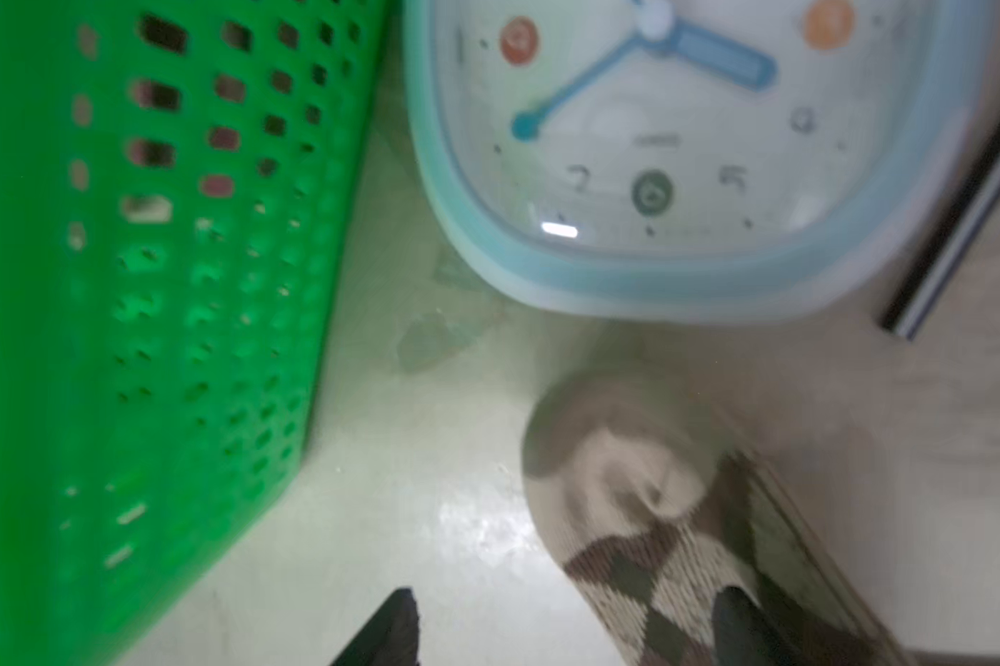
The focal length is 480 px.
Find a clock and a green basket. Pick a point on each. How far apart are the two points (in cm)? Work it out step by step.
Clock: pixel (690, 101), depth ≈ 8.5 cm
Green basket: pixel (133, 74), depth ≈ 6.1 cm
Difference in the image plane ≈ 7.8 cm
Depth difference = 8.5 - 6.1 = 2.4 cm
Straight-line distance = √(difference in the image plane² + depth difference²) = √(7.8² + 2.4²) = 8.2 cm
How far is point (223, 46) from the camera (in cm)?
7.3
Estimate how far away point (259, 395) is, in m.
0.115
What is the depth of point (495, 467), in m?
0.142
